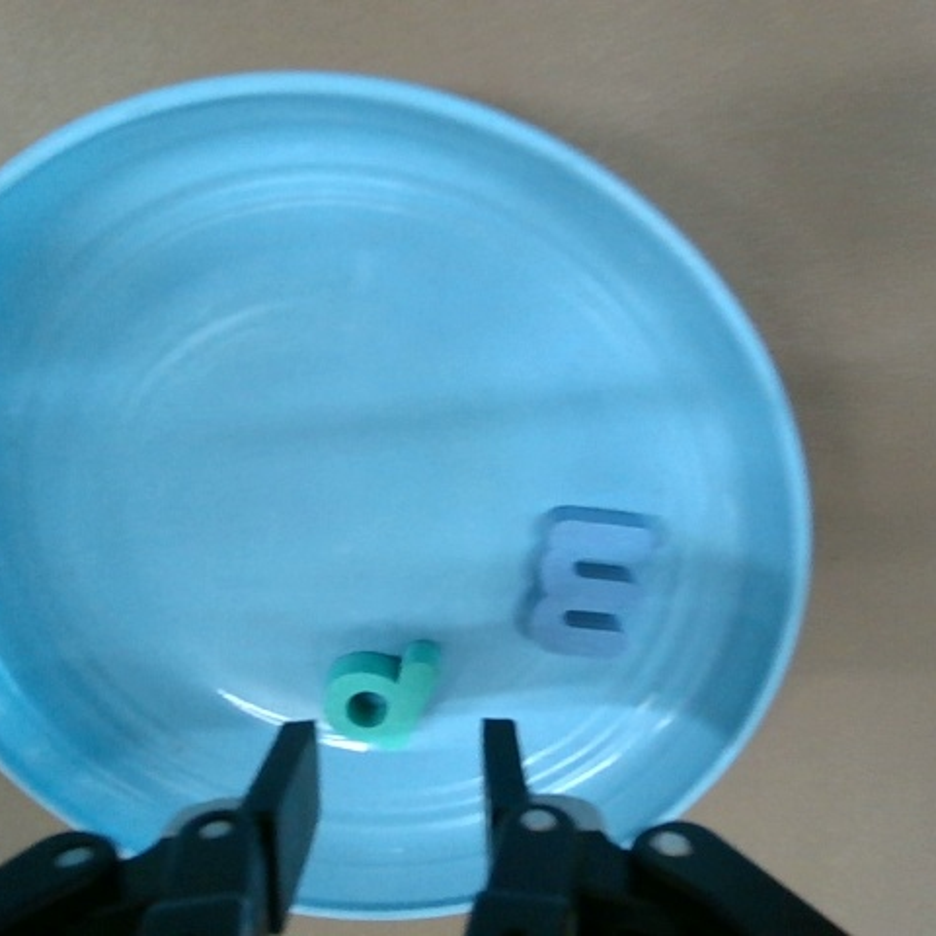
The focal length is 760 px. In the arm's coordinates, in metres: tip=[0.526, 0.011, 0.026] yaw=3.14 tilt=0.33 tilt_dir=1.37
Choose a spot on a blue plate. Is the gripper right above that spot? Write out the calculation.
Blue plate: at (242, 381)
Going straight down, the gripper lands at: (410, 691)
Error right in the image ≈ -0.033 m
Error up in the image ≈ 0.077 m
Image right, in the arm's axes = (cos(yaw), sin(yaw)) = (cos(3.14), sin(3.14)) = (-1.000, 0.002)
Image up, in the arm's axes = (-sin(yaw), cos(yaw)) = (-0.002, -1.000)
Move = error right · image right + error up · image up = -0.033 · (-1.000, 0.002) + 0.077 · (-0.002, -1.000) = (0.033, -0.077) m
Target = tip + move = (0.526, 0.011) + (0.033, -0.077) = (0.559, -0.066) m
Distance to move = √(0.033² + (-0.077)²) = 0.084 m
Lined up (within 0.02 m)? 0.084 ≥ 0.02, so no
